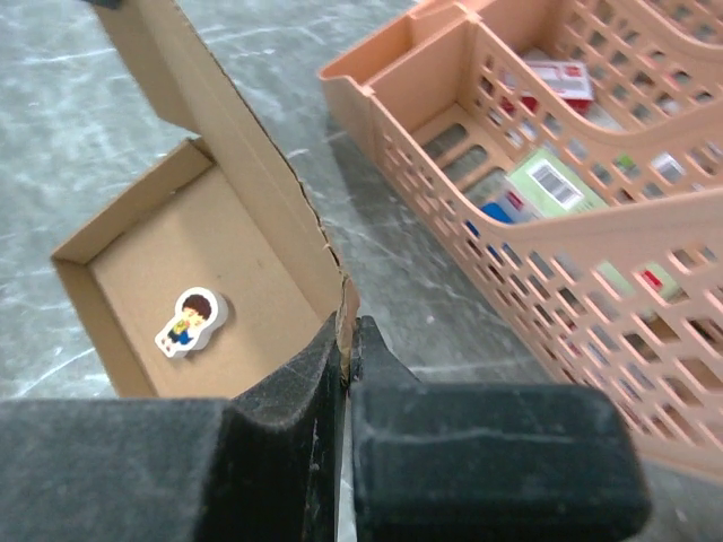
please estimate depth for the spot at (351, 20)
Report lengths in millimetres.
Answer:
About 377 mm
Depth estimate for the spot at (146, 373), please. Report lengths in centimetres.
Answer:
About 31.0 cm
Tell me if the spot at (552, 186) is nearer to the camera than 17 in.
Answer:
Yes
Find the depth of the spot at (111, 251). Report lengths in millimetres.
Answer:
About 337 mm
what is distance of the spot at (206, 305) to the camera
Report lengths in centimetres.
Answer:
About 30.4 cm
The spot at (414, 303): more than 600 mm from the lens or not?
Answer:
No
